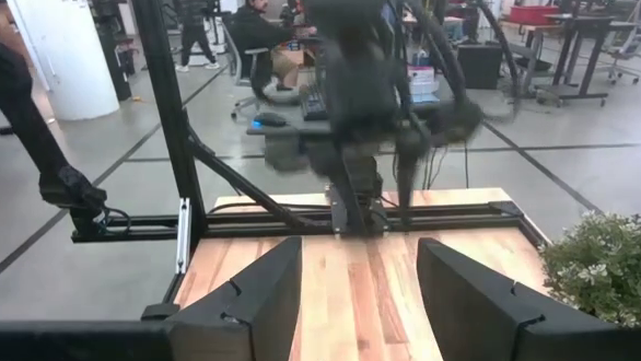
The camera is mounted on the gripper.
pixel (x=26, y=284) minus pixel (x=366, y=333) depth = 1.34 metres
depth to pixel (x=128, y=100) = 4.83 metres
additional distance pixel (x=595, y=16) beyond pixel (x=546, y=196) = 1.59 metres
